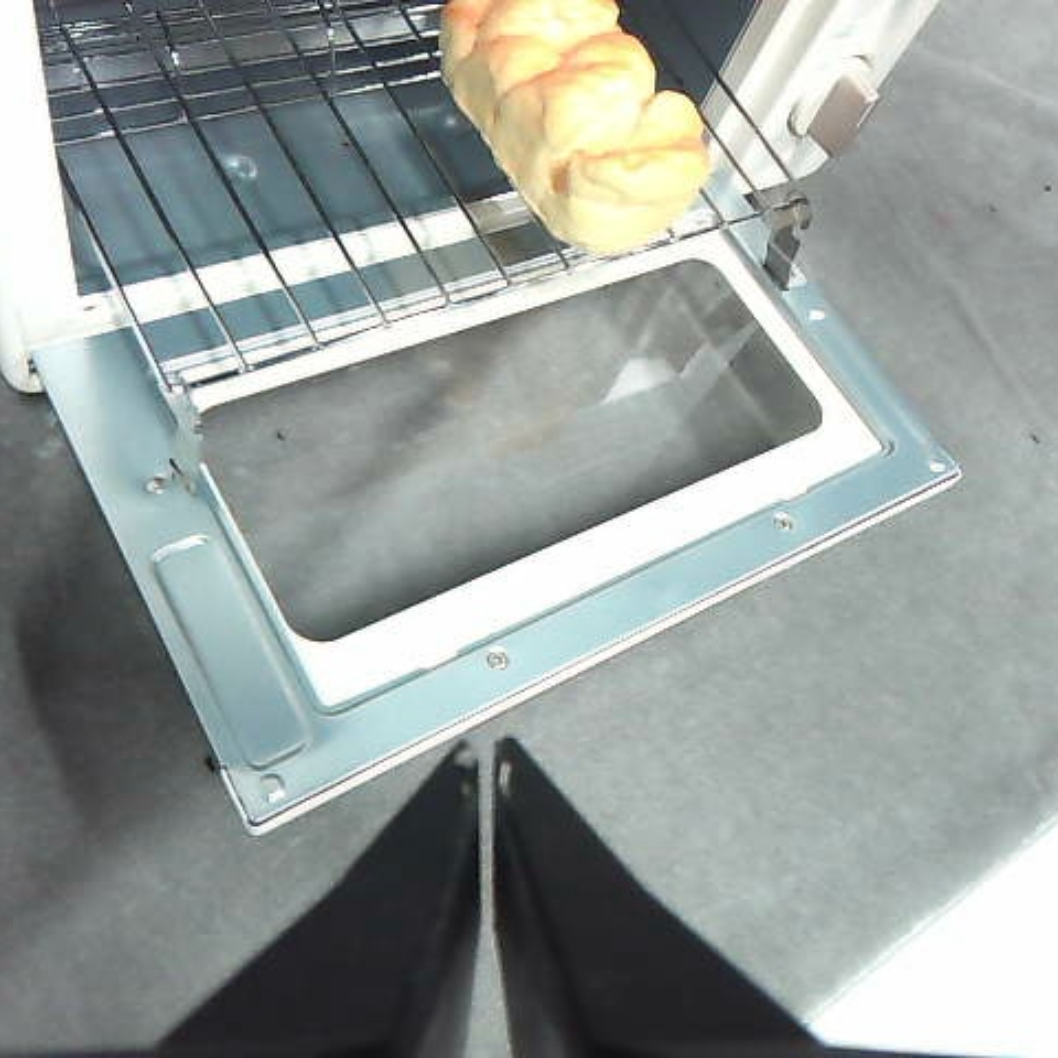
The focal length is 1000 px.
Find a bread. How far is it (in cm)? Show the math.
Pixel: (600, 153)
Edges: (497, 160), (642, 49)
Size in the image = √((642 − 497)² + (160 − 49)²) = 183 px
Real size ≈ 5.8 cm
Distance from the camera = focal length × real size ÷ size in the image = 1000 × 5.8 ÷ 183 = 31.7 cm
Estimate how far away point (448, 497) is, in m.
0.372
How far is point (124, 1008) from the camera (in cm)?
27.1
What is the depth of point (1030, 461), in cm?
46.1
